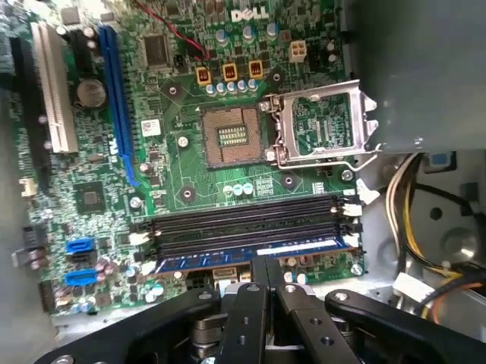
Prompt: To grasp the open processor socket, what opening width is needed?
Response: It measures about 4.0 cm.

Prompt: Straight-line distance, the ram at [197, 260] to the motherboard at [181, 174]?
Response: Around 6.3 cm, point to point.

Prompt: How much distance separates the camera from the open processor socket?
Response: Depth: 21.7 cm.

